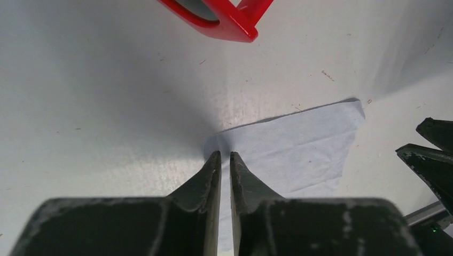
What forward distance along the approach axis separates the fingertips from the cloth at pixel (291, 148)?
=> Around 2.0 cm.
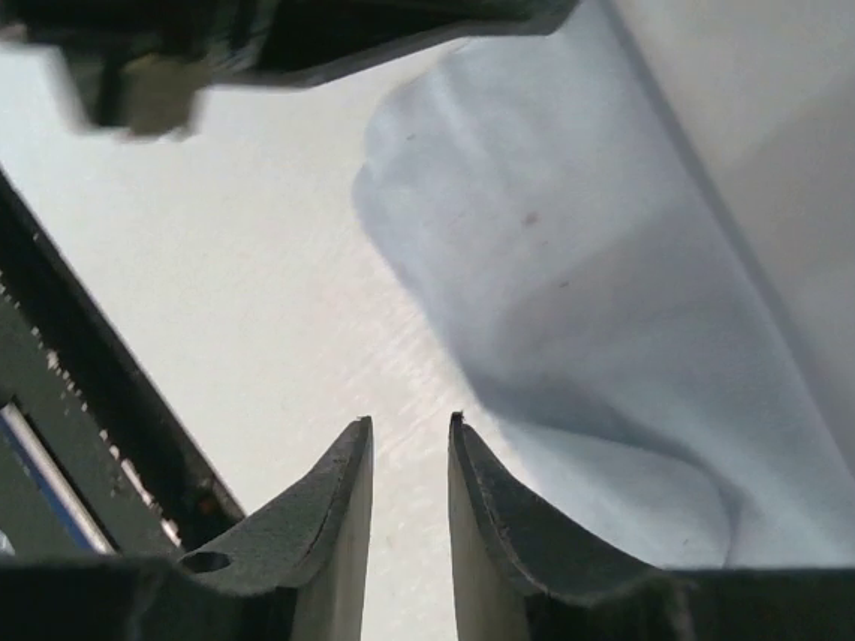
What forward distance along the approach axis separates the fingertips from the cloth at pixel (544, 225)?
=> Around 3.3 cm.
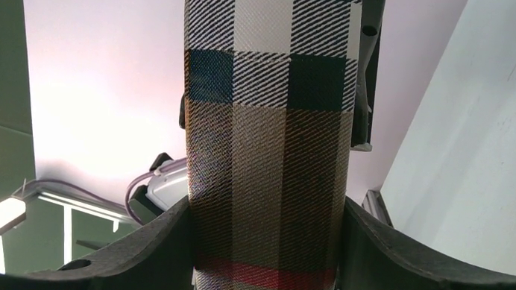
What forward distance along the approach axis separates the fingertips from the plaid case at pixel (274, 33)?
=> Around 0.7 cm.
